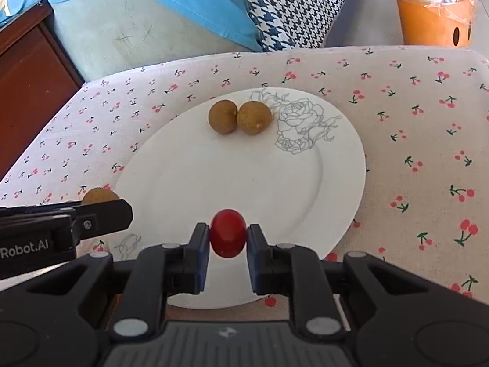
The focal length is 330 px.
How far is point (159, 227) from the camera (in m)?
0.240
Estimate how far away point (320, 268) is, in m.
0.083
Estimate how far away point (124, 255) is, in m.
0.221
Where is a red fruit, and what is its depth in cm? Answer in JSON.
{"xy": [228, 239], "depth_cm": 13.5}
